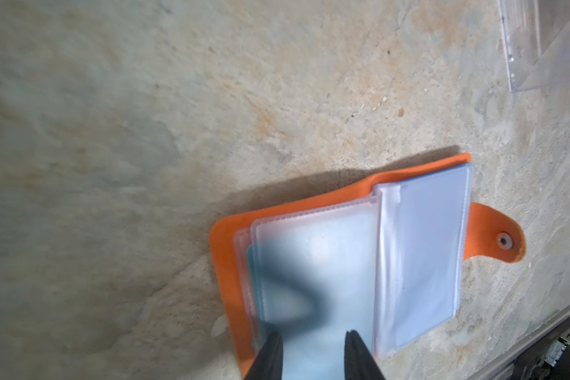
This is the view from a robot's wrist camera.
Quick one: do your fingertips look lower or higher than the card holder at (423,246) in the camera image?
Lower

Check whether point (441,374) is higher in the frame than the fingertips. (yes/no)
No

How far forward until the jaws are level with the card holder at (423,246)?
~0.043 m

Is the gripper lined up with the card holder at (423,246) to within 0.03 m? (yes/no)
No

